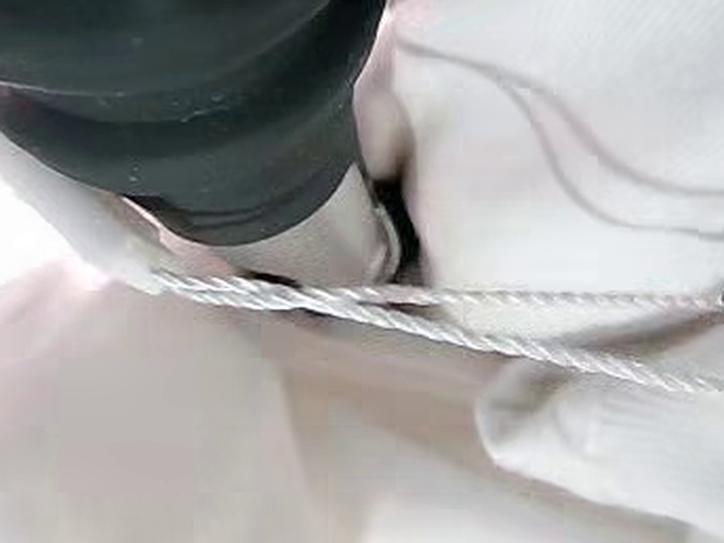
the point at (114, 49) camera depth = 55 millimeters.
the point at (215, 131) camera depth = 73 millimeters.
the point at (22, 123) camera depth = 78 millimeters.
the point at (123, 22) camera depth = 53 millimeters.
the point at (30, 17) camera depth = 53 millimeters.
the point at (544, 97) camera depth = 89 millimeters.
